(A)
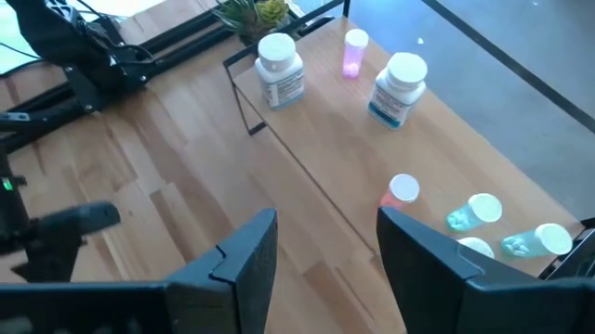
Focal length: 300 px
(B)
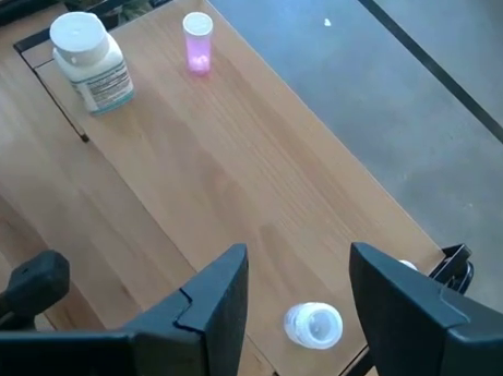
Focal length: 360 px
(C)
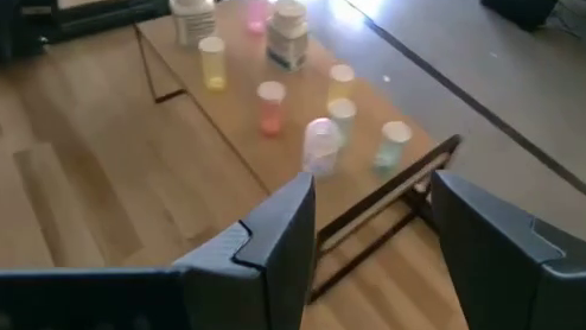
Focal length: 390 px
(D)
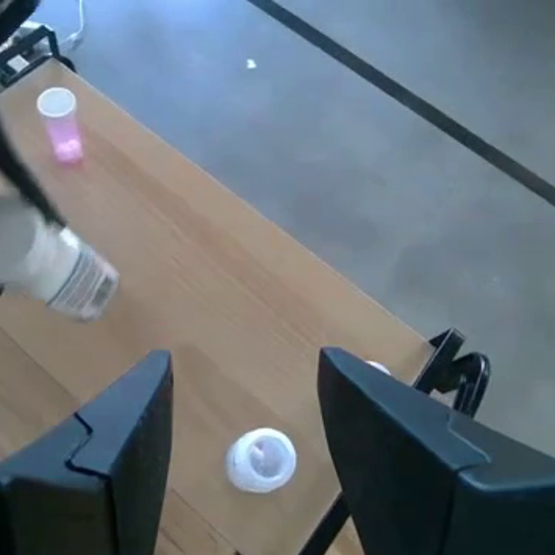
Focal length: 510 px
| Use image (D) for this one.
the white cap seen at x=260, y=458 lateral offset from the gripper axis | 1.8 centimetres right |
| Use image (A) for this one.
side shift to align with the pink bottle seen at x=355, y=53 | 5.1 centimetres right |
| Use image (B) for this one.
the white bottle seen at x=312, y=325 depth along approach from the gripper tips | 10.5 centimetres |
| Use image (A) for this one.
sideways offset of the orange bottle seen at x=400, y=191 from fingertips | 8.0 centimetres right |
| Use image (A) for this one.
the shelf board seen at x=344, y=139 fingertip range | 26.5 centimetres |
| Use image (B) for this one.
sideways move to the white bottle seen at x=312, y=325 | 1.9 centimetres right |
